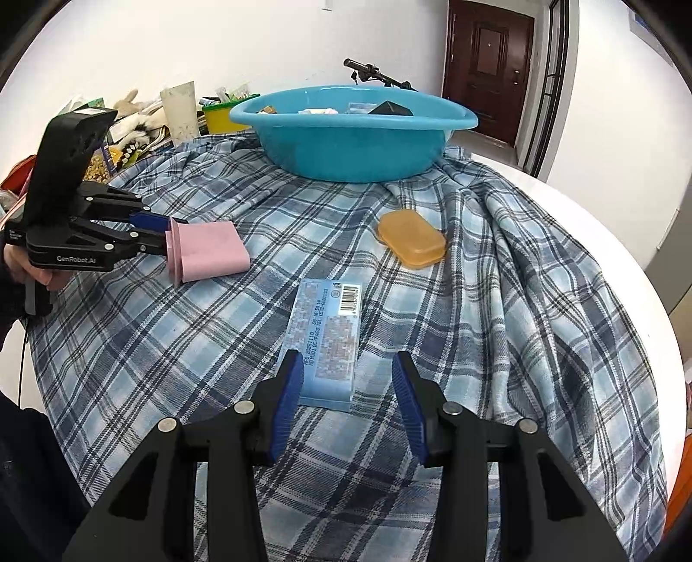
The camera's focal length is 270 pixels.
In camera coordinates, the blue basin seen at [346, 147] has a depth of twenty-four centimetres.
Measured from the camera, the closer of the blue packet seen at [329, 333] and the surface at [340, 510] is the surface at [340, 510].
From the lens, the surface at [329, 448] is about twelve centimetres away.
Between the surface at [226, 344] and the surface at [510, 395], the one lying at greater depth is the surface at [226, 344].
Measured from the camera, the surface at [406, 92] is thirty-eight centimetres away.
